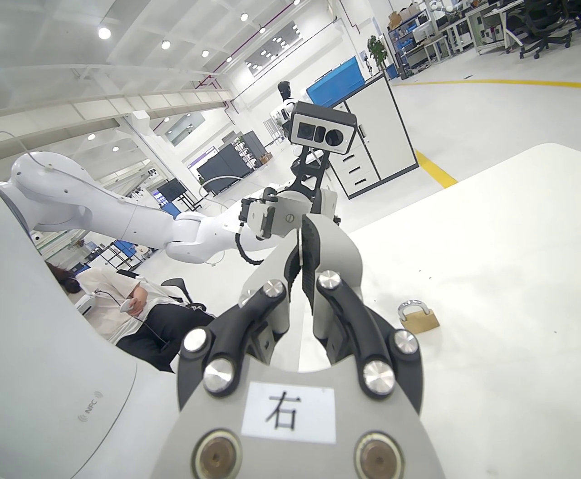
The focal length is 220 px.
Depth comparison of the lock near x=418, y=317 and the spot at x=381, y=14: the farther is the spot at x=381, y=14.
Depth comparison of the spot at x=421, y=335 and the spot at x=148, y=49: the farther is the spot at x=148, y=49.
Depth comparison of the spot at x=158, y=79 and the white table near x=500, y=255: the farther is the spot at x=158, y=79.
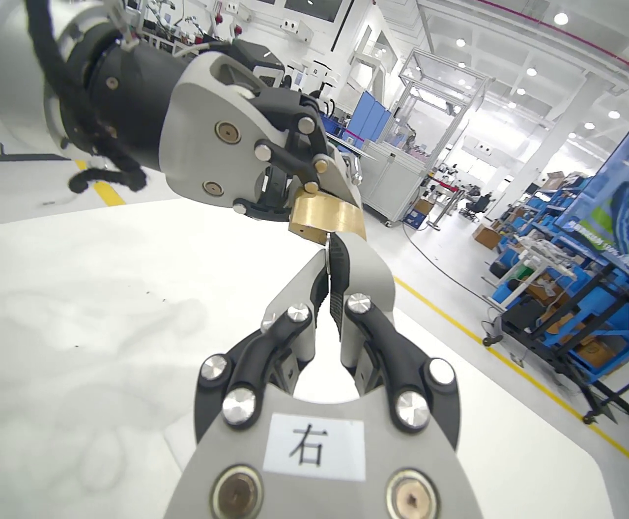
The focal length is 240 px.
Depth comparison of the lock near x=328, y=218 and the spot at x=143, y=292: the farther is the spot at x=143, y=292.
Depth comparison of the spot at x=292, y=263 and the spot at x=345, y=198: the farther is the spot at x=292, y=263.
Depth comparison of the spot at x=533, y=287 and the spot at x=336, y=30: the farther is the spot at x=336, y=30.
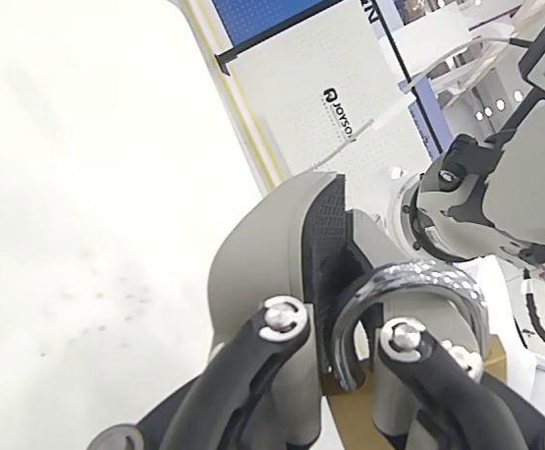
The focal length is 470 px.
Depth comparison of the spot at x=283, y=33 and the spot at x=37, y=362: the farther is the spot at x=283, y=33.
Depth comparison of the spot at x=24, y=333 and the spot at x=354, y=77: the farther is the spot at x=354, y=77.
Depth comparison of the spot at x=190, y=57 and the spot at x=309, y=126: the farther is the spot at x=309, y=126.
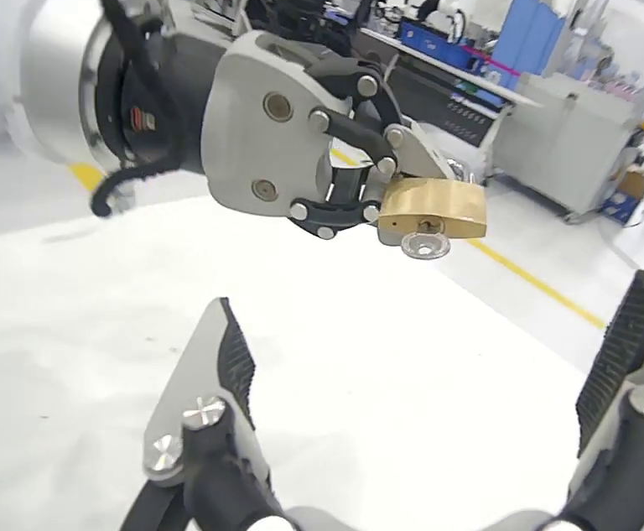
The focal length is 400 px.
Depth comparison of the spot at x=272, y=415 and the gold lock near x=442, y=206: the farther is the spot at x=272, y=415.
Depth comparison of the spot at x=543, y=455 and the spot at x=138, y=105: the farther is the spot at x=543, y=455.
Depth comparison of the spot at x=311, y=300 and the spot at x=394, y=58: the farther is the spot at x=394, y=58.
